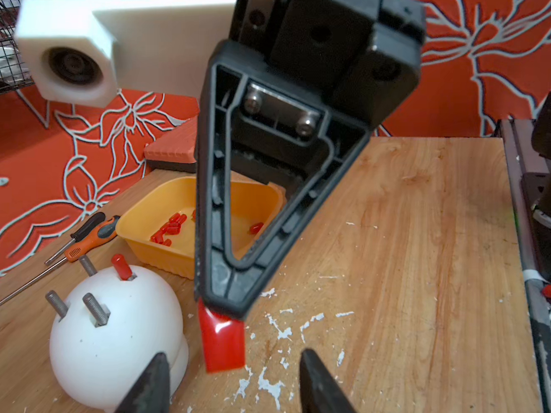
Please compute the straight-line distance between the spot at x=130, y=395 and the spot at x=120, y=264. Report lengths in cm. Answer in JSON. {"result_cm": 18.8}
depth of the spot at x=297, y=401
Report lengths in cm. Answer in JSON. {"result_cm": 25.4}
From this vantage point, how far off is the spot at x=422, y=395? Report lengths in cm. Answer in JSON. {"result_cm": 25.4}
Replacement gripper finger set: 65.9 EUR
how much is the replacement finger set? 65.9 EUR
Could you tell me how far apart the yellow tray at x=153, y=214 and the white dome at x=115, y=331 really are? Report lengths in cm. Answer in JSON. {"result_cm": 29.1}
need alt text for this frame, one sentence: A black robot gripper over a worktable with a white rounded object holding pegs, a yellow bin of small red pieces, and a screwdriver.
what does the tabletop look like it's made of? Wood, or a wood-look laminate
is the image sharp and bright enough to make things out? Yes, it's well lit and mostly sharp, with a bit of softness on the closest parts.
